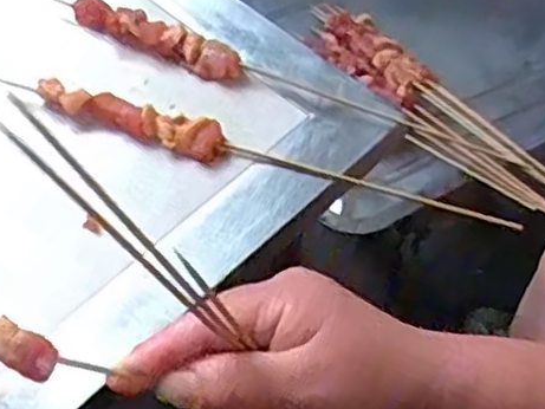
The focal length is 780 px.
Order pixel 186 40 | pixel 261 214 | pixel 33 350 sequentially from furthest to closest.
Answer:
pixel 186 40, pixel 261 214, pixel 33 350

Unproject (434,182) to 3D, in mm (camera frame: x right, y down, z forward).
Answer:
(119, -16, 584)

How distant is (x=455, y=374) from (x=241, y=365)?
9.0 centimetres

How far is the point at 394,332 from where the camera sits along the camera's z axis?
0.328 m

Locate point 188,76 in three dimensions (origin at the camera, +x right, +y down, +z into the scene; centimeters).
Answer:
(-4.8, -7.3, 43.7)

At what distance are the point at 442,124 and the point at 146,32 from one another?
302mm

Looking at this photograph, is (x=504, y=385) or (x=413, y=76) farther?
(x=413, y=76)

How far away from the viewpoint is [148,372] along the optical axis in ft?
1.016

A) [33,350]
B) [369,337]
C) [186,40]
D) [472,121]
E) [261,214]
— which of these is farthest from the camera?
[472,121]

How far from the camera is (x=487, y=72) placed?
82.5 cm

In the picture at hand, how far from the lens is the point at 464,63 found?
832mm

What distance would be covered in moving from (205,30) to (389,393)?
251 millimetres

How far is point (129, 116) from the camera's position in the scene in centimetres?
41.1

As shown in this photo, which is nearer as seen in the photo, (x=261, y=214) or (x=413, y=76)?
(x=261, y=214)

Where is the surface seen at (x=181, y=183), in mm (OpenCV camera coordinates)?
(-48, -11, 406)

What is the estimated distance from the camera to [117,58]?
45.1cm

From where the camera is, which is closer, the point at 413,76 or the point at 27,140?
the point at 27,140

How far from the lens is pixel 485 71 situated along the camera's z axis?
2.710 ft

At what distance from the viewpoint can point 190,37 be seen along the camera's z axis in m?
0.442

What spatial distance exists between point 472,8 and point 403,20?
0.074 meters

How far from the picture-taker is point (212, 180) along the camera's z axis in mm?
405

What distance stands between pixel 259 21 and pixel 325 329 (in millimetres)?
222

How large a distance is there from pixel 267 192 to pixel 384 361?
0.387 feet
